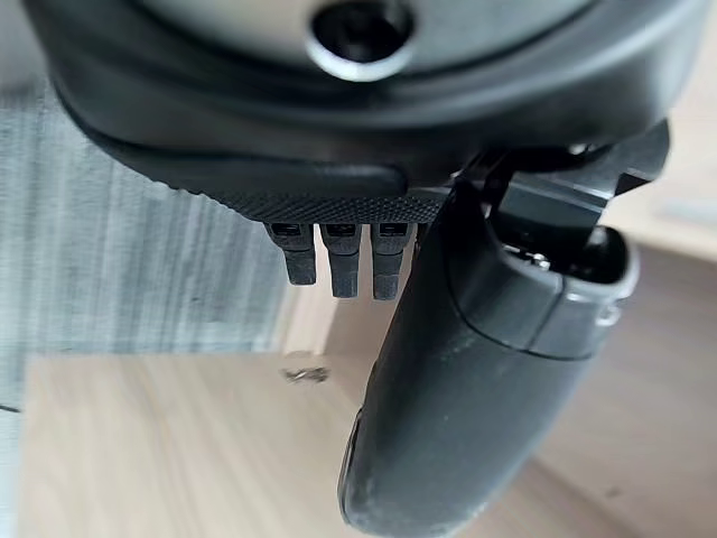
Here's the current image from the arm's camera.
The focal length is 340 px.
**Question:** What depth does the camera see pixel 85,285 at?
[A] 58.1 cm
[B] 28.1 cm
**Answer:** A

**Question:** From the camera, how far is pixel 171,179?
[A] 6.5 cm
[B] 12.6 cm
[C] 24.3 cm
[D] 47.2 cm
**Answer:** A

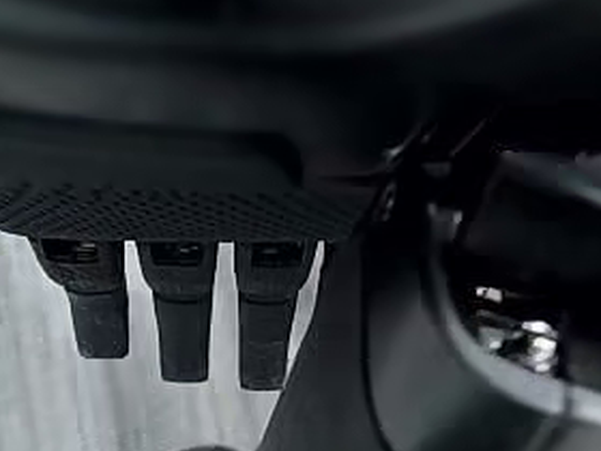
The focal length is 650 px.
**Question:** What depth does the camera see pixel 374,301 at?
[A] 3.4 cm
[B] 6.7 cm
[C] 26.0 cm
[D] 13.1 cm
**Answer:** B

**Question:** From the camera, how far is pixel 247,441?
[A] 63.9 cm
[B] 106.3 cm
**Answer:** A

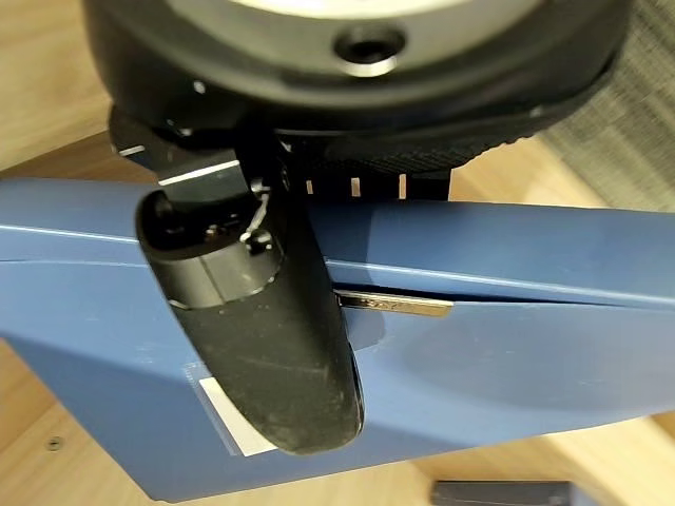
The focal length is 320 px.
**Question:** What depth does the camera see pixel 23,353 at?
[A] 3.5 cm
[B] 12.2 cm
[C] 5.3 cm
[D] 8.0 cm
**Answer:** B

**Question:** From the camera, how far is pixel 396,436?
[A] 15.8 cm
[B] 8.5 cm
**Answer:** A

